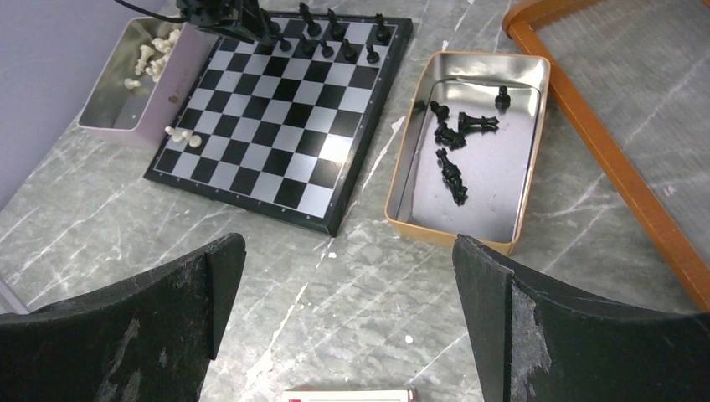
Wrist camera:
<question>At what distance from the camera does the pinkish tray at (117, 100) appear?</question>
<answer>54.4 cm</answer>
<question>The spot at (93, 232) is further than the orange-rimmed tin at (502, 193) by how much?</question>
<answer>13.1 cm</answer>
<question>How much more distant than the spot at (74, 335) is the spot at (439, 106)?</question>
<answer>33.0 cm</answer>
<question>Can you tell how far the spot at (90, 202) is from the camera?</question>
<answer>50.6 cm</answer>
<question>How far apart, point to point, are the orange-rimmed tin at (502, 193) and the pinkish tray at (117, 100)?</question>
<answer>56.0 cm</answer>
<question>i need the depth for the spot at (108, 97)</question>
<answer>53.2 cm</answer>
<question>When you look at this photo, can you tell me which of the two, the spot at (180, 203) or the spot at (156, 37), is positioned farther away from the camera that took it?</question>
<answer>the spot at (156, 37)</answer>
